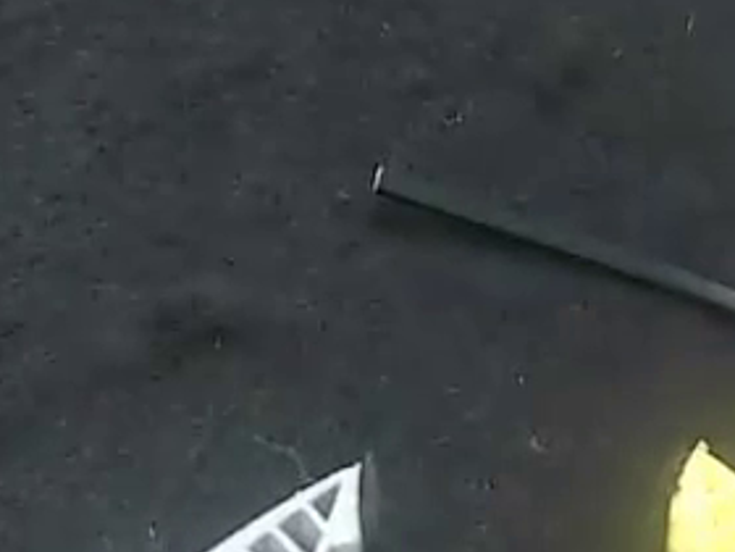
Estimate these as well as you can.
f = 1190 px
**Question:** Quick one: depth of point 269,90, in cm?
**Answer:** About 22.0 centimetres

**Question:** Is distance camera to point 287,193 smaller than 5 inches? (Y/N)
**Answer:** N

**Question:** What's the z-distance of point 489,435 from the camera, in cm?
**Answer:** About 19.8 centimetres

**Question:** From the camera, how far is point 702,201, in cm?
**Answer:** About 23.0 centimetres

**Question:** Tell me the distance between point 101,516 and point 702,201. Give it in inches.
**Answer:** About 5.0 inches

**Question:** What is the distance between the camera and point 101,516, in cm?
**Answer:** About 17.9 centimetres

